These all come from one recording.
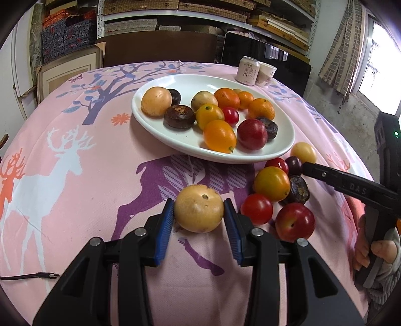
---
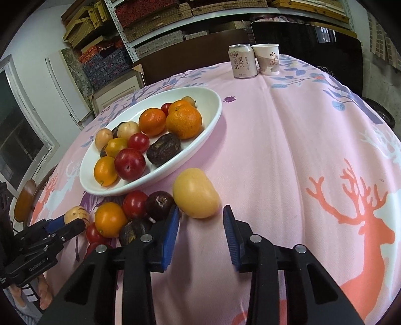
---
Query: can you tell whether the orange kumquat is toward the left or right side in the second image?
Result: left
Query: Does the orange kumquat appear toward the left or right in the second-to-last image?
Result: right
